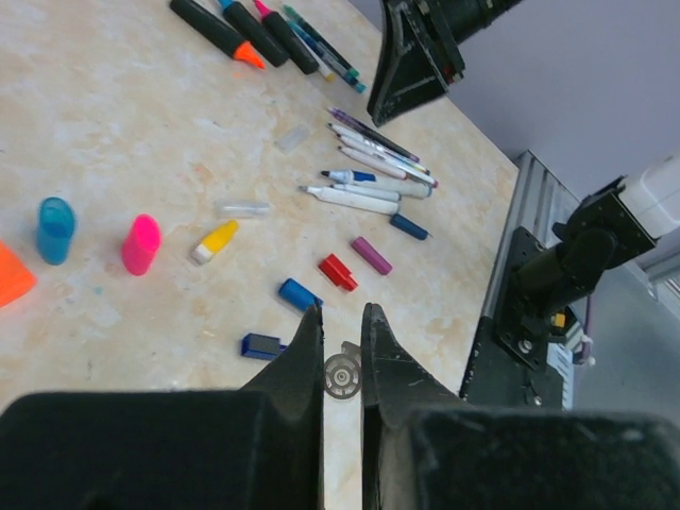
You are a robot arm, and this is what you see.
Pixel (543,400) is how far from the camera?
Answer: 43.7 cm.
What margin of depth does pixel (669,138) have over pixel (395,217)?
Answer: 19.7 cm.
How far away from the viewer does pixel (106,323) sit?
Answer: 26.2 cm.
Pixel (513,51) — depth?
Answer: 65.8 cm.
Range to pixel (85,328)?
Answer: 25.5 cm.
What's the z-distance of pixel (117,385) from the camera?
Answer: 25.0 cm.
